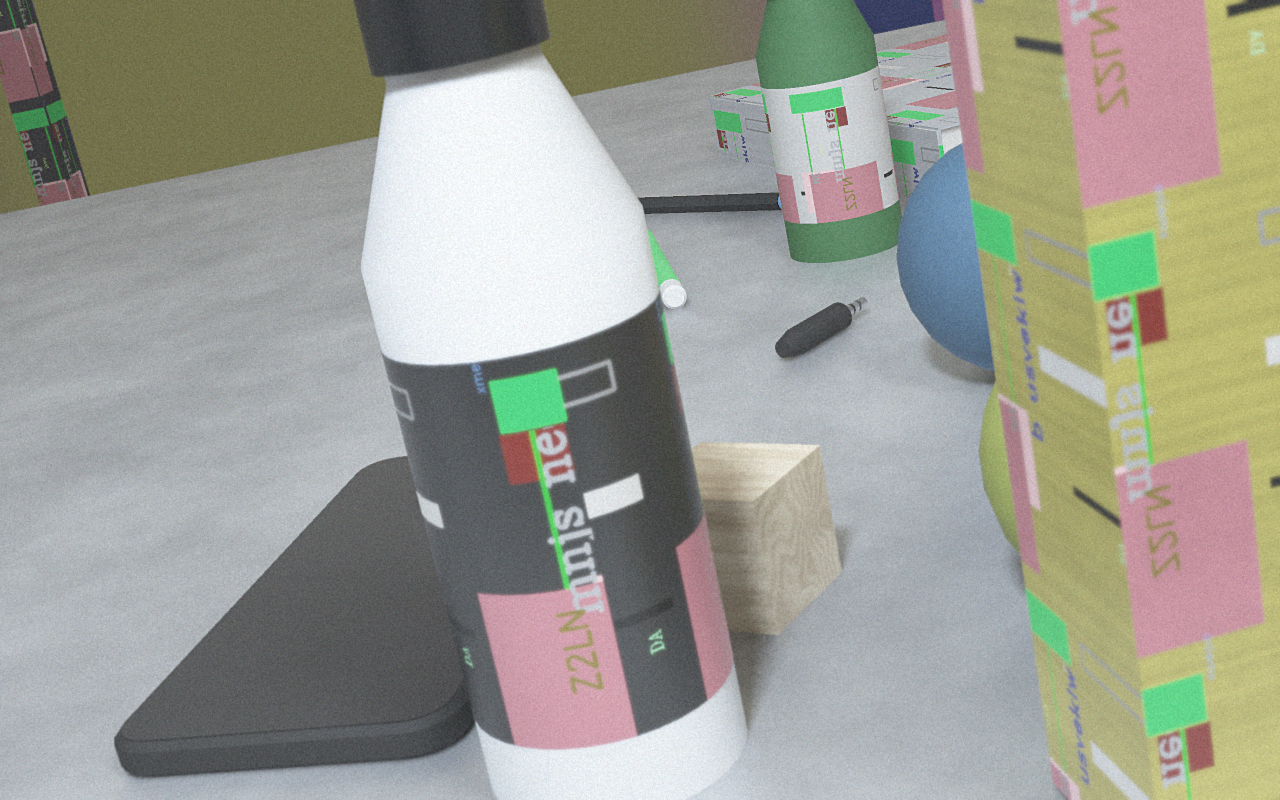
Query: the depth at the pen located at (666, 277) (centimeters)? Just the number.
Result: 63
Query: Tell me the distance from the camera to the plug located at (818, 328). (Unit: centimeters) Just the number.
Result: 54
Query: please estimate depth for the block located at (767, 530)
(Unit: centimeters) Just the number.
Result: 35
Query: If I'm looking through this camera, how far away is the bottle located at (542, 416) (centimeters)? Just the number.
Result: 28
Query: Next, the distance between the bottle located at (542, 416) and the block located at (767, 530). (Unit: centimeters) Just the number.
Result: 9
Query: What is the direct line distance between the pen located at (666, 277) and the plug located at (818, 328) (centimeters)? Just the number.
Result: 10
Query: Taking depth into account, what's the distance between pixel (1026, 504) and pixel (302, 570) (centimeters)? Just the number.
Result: 21
